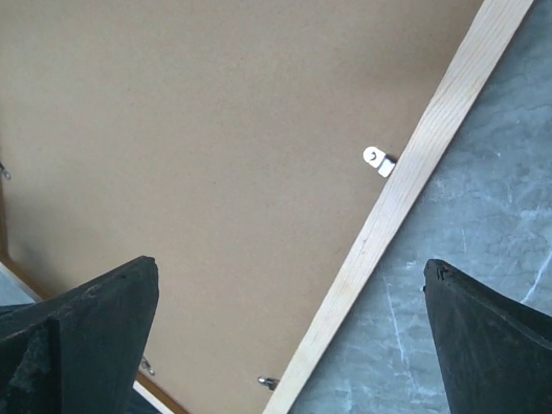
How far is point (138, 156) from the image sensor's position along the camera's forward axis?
0.309 meters

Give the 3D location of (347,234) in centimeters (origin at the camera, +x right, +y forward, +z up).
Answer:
(3.8, 23.8, -1.4)

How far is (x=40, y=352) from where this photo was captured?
0.087 metres

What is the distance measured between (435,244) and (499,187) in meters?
0.044

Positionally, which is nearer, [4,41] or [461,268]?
[461,268]

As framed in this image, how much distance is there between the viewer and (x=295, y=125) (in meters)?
0.232

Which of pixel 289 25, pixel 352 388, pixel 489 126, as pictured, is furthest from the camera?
pixel 352 388

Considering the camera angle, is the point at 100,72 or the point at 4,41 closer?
the point at 100,72

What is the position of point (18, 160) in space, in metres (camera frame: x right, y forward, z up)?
(-0.220, 0.403, 0.039)

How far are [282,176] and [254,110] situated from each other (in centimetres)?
3.8

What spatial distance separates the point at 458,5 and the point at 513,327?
0.138 meters

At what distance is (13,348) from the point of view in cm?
7.9

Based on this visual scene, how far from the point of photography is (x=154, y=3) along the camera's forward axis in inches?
9.97

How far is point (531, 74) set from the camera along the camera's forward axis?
0.169 meters

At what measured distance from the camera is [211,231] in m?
0.296

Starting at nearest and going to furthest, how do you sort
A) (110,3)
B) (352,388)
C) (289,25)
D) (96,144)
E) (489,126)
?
1. (489,126)
2. (289,25)
3. (110,3)
4. (352,388)
5. (96,144)

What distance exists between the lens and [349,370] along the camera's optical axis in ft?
0.949

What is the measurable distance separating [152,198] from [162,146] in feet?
0.142

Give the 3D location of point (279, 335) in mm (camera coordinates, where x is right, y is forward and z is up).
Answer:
(2, 299, -85)

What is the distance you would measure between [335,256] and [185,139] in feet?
0.374

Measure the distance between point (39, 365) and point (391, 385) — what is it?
0.235 meters

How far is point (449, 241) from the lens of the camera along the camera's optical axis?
21.6cm

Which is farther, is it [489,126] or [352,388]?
[352,388]
